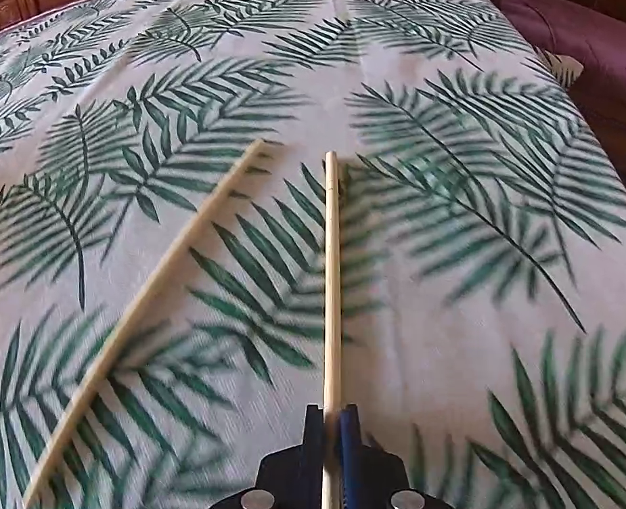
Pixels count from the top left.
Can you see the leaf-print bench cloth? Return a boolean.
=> true
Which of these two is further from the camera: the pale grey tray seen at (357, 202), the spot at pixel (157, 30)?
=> not in view
